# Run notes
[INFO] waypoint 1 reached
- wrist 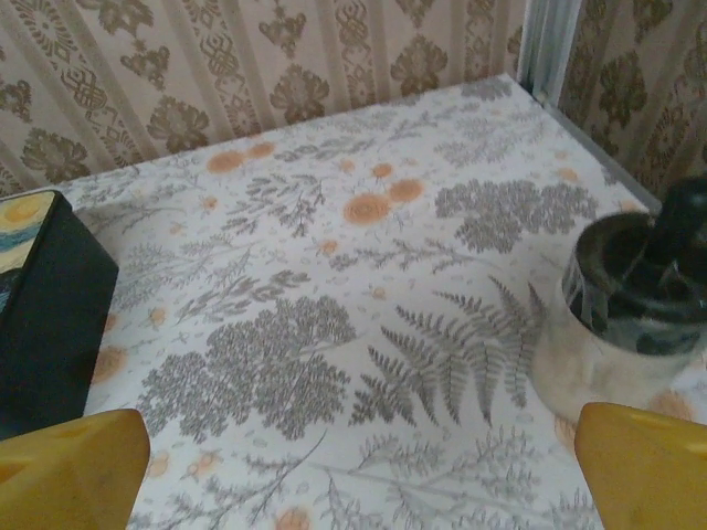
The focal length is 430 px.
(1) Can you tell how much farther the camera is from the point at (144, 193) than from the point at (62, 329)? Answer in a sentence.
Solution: The depth gap between the point at (62, 329) and the farther point at (144, 193) is 16.2 cm.
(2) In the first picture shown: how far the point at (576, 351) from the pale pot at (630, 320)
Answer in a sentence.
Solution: The estimated distance from the pale pot at (630, 320) to the point at (576, 351) is 4.6 cm.
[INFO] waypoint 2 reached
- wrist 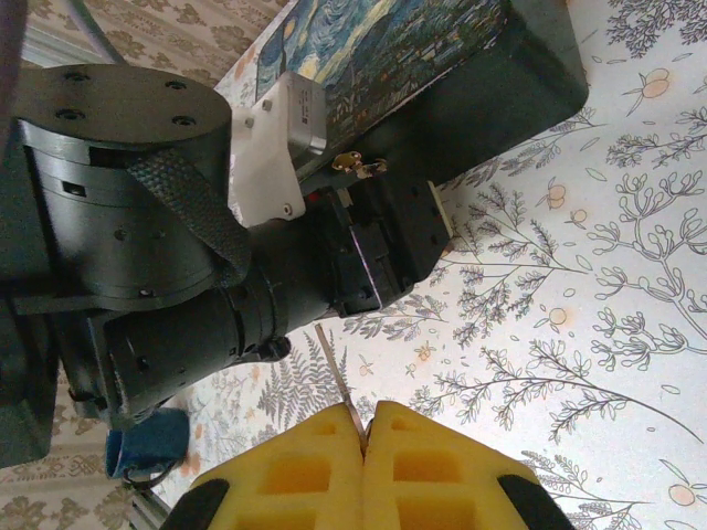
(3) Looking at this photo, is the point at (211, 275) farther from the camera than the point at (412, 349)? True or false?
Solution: false
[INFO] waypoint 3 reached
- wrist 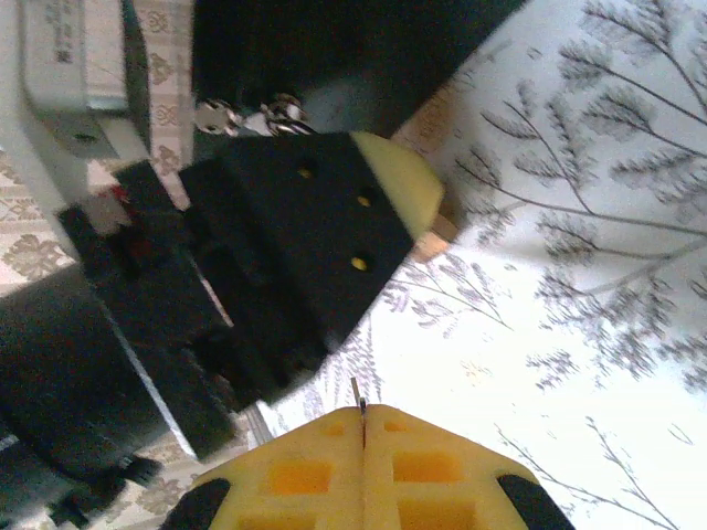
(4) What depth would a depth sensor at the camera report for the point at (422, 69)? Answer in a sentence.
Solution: The point at (422, 69) is at a depth of 15.1 cm.
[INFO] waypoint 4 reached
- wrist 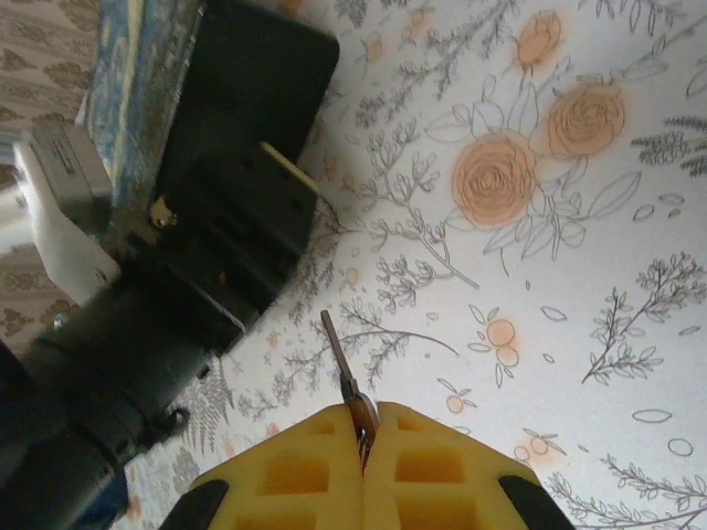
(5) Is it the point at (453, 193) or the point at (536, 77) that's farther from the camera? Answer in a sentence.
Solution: Looking at the point at (453, 193) and the point at (536, 77), the one further back is the point at (453, 193).
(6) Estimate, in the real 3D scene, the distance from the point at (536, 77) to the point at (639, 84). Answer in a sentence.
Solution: From the point at (536, 77) to the point at (639, 84) it is 3.7 cm.
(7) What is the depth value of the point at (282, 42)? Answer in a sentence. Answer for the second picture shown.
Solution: The point at (282, 42) lies at roughly 37.1 cm from the camera.
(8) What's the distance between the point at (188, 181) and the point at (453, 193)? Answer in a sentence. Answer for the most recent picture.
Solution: Taking depth into account, the point at (188, 181) and the point at (453, 193) are 11.6 cm apart.
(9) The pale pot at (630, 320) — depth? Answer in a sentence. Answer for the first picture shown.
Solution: Seen from the camera, the pale pot at (630, 320) lies at a depth of 16.7 cm.
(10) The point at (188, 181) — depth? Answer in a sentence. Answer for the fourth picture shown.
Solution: From the lens, the point at (188, 181) is about 18.0 cm away.
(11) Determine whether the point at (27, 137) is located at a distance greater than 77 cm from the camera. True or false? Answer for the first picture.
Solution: false
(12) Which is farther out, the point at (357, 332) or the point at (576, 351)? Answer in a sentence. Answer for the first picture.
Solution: As for the point at (357, 332) and the point at (576, 351), the farther away is the point at (357, 332).
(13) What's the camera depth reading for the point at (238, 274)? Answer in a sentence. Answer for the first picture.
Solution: Relative to the camera, the point at (238, 274) sits at a depth of 35.7 cm.
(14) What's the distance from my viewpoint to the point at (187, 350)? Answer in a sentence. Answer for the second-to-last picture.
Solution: The distance between the lens and the point at (187, 350) is 8.6 cm.
